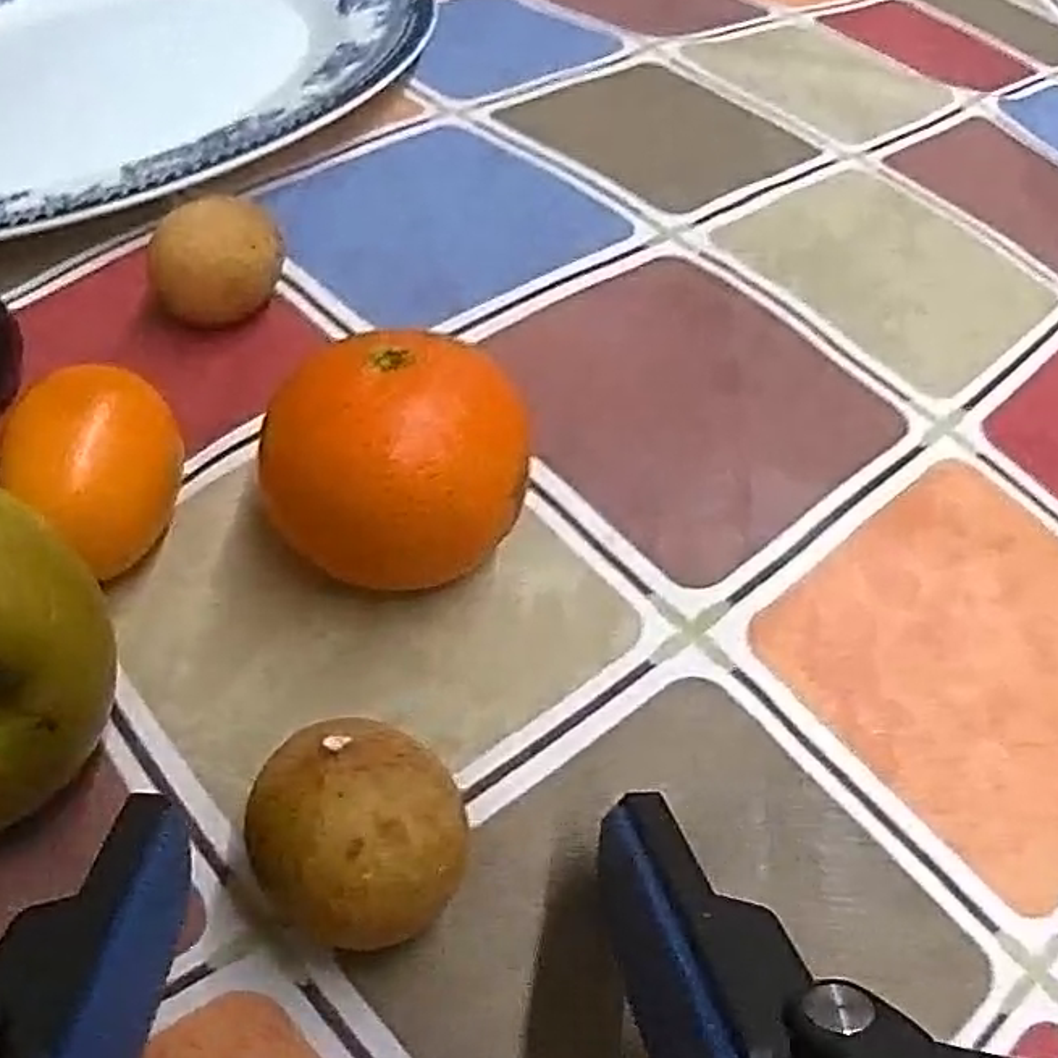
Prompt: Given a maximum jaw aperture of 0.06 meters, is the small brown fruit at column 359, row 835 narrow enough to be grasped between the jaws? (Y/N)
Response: Y

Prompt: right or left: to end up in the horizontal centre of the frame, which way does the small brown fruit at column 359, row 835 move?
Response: Right

